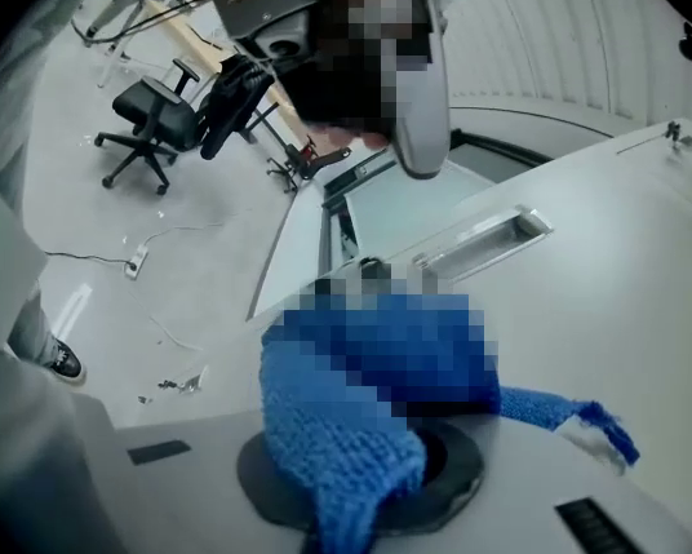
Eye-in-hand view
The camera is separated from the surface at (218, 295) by 45.4 inches.
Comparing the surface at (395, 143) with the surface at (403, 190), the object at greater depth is the surface at (403, 190).
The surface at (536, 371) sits 2.4 inches from the camera.
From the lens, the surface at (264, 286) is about 54.3 inches away.
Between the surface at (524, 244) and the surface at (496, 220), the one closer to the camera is the surface at (524, 244).
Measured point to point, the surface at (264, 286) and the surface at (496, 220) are 56.9 inches apart.
